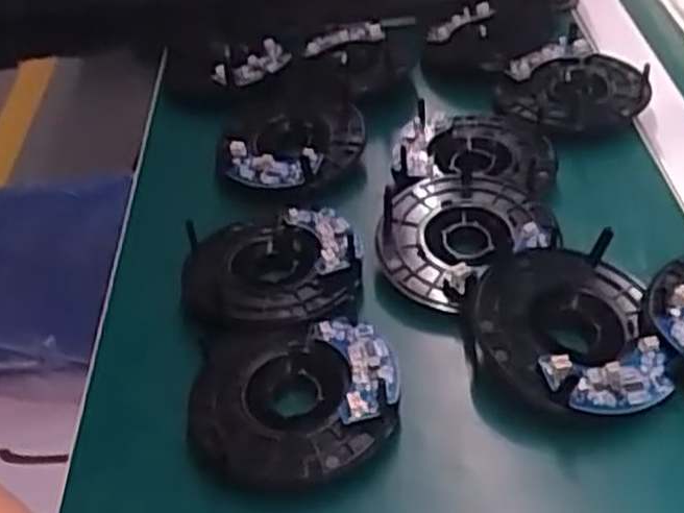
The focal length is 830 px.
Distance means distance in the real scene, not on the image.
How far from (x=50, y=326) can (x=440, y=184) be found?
0.58m

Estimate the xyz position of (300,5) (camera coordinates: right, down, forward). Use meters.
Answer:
(-0.033, -0.203, 0.673)

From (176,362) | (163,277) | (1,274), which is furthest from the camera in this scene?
(1,274)

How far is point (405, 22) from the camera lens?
0.69 m

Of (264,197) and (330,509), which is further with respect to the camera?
(264,197)

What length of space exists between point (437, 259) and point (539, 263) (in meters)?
0.06

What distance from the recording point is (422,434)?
402 mm

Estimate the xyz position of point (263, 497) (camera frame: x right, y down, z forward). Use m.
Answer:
(-0.036, 0.109, 0.375)

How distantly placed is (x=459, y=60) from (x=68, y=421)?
0.68 metres

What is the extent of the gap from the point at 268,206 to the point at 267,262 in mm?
49

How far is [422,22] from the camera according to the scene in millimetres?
690

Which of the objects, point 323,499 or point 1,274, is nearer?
point 323,499

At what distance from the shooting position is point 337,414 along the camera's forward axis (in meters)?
0.39

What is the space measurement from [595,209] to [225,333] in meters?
0.24

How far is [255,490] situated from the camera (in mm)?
376

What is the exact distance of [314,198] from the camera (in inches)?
20.16

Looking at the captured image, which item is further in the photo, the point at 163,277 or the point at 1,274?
the point at 1,274

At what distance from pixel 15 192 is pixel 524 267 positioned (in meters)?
0.62

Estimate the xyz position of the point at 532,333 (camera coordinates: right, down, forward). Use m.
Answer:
(0.092, 0.037, 0.406)

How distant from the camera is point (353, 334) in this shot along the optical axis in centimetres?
41.9

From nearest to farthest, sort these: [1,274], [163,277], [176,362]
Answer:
[176,362]
[163,277]
[1,274]

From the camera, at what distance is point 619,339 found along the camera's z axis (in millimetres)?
420

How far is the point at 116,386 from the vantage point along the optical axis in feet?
1.40
